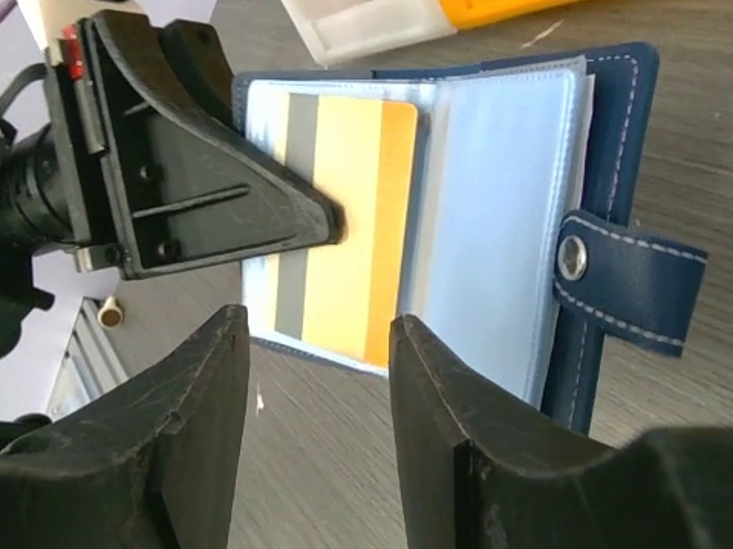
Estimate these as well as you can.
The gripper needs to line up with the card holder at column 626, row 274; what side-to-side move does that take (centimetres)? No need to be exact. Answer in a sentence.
Compared with the fingertips, the card holder at column 626, row 274 sits off to the side by 6 centimetres to the right.

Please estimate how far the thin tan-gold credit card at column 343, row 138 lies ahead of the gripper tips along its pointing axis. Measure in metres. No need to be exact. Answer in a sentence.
Looking down the gripper's axis, the fingertips are behind the thin tan-gold credit card at column 343, row 138 by 0.08 metres.

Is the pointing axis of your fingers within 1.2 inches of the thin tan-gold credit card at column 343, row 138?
Yes.

